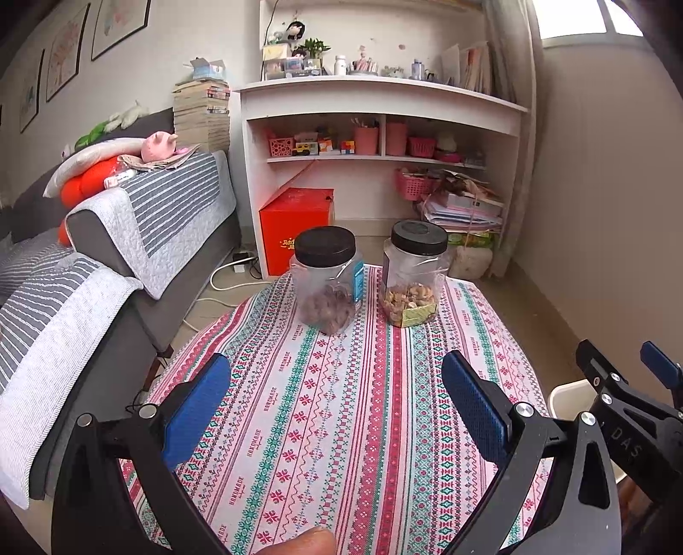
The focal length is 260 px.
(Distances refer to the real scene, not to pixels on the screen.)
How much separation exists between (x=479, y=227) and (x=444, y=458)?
87.7 cm

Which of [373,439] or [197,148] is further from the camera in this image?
[197,148]

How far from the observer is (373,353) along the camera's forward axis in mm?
413

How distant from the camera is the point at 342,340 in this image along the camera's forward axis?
0.44m

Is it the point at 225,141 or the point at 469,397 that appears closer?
the point at 469,397

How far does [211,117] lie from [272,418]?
107.8cm

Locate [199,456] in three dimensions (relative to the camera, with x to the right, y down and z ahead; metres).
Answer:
(-0.179, 0.228, 0.252)

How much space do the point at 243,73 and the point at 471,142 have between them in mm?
1114

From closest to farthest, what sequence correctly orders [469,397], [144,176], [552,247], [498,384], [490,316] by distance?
[469,397] → [498,384] → [490,316] → [144,176] → [552,247]

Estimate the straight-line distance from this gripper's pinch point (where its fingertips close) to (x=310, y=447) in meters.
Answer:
0.23

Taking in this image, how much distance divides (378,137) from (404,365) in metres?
0.94

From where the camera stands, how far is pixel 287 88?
2.098 feet

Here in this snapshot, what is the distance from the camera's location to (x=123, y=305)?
502 millimetres

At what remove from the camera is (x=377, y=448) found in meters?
0.28

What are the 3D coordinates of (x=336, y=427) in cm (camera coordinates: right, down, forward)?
(-0.2, 18.9, 30.6)

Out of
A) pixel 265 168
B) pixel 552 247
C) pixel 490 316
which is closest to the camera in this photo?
pixel 490 316

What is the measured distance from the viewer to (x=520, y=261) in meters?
0.94

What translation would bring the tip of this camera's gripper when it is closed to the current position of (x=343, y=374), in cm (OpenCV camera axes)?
(1.0, 10.4, 24.9)

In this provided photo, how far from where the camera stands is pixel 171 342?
0.74m

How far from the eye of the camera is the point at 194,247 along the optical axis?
820mm

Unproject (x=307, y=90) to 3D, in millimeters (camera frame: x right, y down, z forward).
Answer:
(-93, -588, 645)

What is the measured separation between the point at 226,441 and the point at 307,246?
303 mm

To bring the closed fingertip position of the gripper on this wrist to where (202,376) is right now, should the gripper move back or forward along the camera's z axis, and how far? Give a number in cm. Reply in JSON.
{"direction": "back", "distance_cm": 4.6}

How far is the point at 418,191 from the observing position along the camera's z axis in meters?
1.06

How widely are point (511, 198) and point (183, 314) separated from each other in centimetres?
129.1

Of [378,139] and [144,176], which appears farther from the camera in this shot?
[378,139]

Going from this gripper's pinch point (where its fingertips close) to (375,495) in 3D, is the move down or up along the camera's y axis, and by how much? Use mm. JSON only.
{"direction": "down", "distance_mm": 210}
